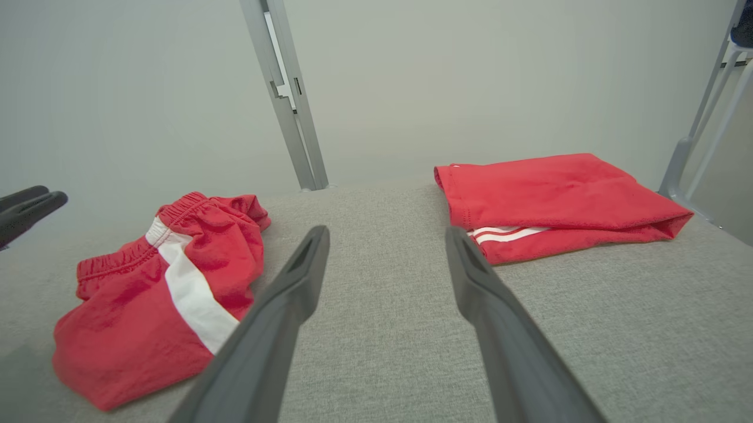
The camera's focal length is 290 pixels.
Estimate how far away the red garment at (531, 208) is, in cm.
27.9
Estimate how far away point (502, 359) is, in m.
0.064
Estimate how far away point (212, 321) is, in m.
0.201
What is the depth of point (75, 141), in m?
0.671
